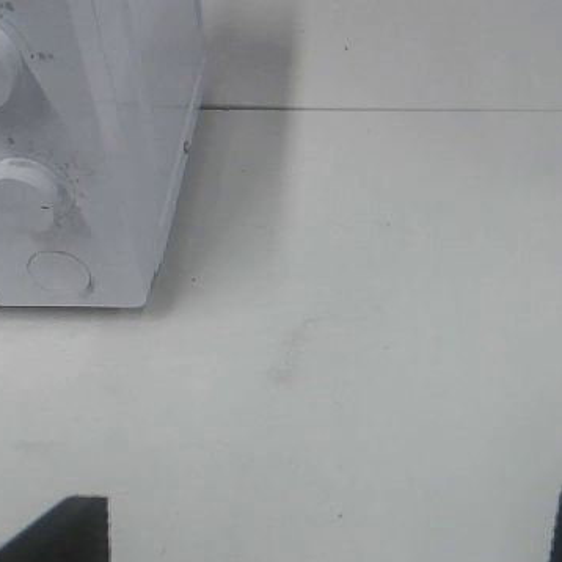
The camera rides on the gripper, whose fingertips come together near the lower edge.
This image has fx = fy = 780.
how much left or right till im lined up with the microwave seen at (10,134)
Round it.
Left by 6 in.
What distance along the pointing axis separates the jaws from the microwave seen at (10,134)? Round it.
12 in.
